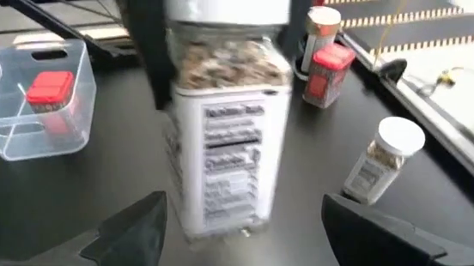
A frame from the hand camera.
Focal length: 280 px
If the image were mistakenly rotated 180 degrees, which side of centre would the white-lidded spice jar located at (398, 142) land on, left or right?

left

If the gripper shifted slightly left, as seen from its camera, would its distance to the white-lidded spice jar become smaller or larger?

larger

